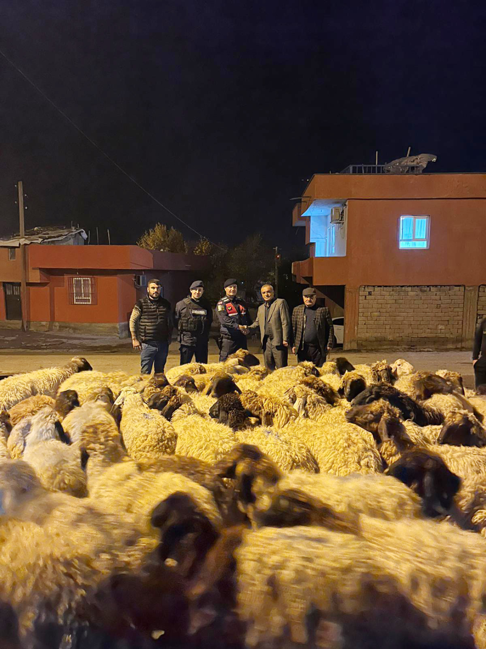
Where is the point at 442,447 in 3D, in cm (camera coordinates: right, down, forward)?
(136, 84, 294)

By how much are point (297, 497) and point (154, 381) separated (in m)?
2.44

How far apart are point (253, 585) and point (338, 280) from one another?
14.4 m

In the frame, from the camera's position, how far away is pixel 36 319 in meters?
21.9

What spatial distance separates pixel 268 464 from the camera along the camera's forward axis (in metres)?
2.52

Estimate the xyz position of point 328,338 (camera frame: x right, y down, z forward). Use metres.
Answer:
(1.33, 0.22, 6.70)

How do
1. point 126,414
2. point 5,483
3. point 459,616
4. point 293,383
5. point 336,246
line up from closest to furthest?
point 459,616 < point 5,483 < point 126,414 < point 293,383 < point 336,246

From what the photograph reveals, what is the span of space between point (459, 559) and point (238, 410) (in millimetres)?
1930

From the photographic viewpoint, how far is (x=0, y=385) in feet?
14.6

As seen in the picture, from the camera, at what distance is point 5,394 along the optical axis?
14.1 feet

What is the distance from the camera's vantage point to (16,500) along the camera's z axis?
86.6 inches

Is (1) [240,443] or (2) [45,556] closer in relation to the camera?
(2) [45,556]

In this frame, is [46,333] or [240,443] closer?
[240,443]

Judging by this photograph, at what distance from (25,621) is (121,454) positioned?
4.25ft

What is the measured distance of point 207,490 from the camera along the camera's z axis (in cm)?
236

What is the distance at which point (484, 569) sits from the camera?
168 cm

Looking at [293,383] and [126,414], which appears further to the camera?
[293,383]

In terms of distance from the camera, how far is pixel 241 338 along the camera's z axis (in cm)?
721

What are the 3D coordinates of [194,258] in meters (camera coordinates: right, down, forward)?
(-3.91, -5.36, 34.78)

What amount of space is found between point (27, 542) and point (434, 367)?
11.4 meters

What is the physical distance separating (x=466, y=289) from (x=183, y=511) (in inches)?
613

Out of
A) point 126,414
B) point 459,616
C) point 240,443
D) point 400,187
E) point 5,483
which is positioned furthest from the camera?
point 400,187

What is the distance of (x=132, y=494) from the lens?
92.1 inches
